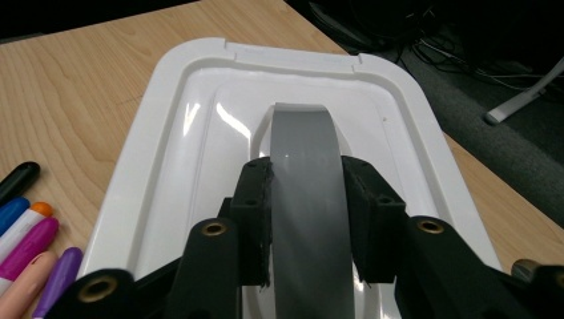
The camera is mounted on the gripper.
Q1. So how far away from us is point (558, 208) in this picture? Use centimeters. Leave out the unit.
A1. 112.9

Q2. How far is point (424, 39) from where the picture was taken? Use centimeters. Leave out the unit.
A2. 165.9

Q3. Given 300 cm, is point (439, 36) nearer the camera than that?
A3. yes

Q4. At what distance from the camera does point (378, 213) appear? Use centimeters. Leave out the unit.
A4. 7.1

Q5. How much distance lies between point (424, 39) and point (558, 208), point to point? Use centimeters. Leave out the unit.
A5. 106.4

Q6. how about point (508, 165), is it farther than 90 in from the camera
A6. no

